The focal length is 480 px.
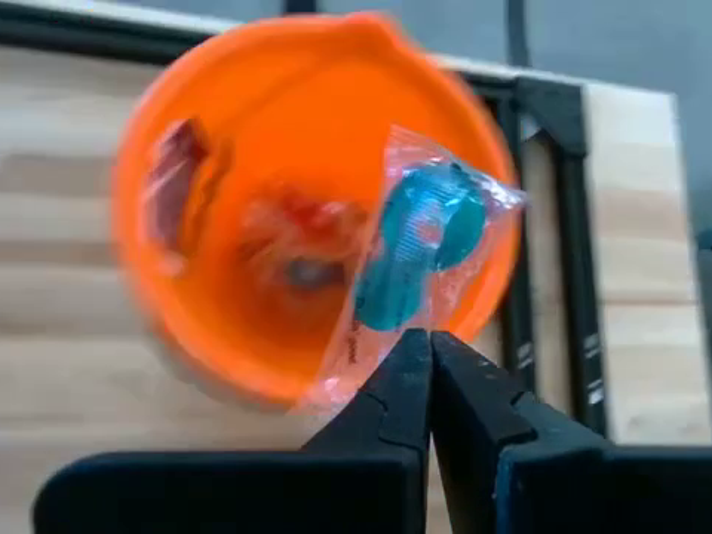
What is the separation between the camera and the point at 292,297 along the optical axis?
1.024 feet

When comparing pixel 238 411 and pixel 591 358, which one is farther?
pixel 591 358

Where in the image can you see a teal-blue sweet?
[414, 245]

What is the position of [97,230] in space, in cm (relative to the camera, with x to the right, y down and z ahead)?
(-16.1, -2.3, 31.0)

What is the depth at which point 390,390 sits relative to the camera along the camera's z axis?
0.07 metres

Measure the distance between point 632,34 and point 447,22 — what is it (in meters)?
0.71

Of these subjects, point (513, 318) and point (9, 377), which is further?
point (513, 318)

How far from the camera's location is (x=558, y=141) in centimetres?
36.3

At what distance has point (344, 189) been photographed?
32.2 centimetres

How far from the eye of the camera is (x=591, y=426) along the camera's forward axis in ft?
1.09

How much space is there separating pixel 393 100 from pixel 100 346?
224 millimetres

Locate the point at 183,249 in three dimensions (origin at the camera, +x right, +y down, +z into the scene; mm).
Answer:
(-85, -8, 245)

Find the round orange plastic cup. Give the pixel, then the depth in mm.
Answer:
[275, 193], 316 mm

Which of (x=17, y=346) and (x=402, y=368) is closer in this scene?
(x=402, y=368)

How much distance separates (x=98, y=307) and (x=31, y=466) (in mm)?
93

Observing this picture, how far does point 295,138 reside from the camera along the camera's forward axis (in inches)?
11.05

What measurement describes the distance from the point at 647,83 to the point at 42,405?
1.89 m

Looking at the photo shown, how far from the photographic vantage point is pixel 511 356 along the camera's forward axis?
1.104 feet

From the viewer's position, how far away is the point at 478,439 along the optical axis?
0.07m
